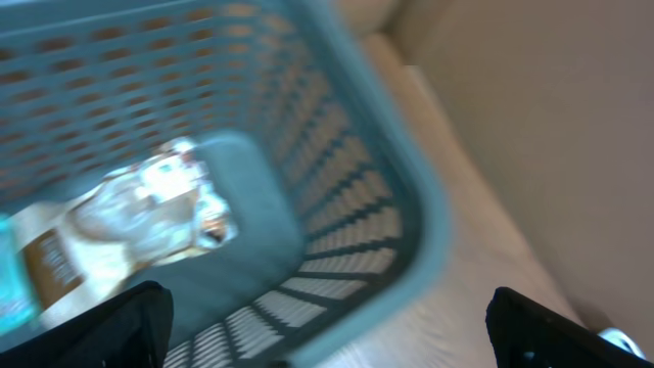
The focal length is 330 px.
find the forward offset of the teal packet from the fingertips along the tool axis Looks like 6.5 in.
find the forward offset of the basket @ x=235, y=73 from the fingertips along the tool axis Looks like 12.1 in.
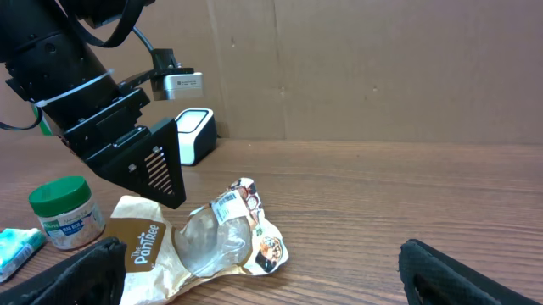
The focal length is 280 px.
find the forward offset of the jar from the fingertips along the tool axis Looks like 8.7 in.
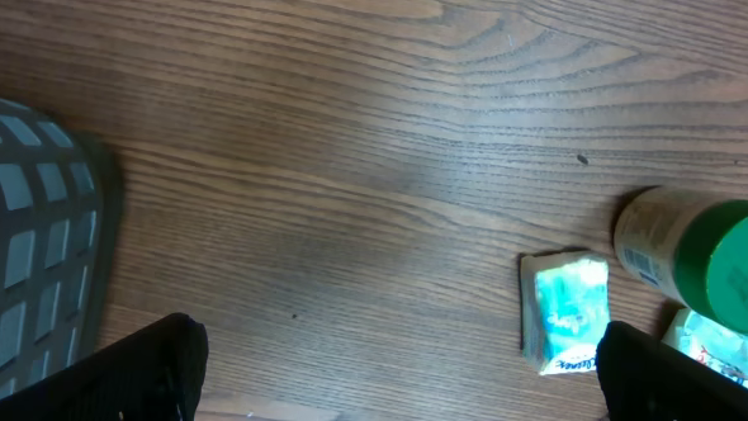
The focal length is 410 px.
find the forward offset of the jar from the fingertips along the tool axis Looks like 3.8 in.
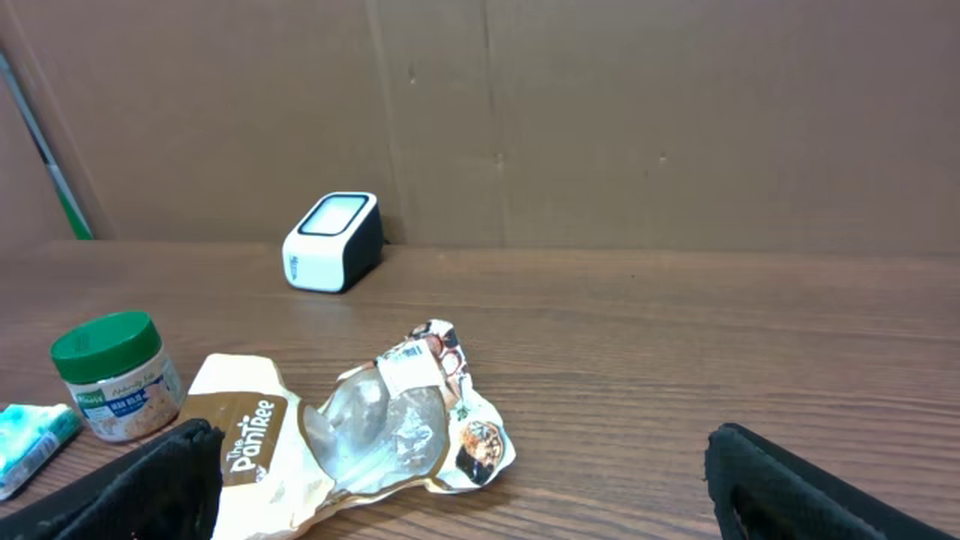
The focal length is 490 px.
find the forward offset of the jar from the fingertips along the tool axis Looks like 8.6 in.
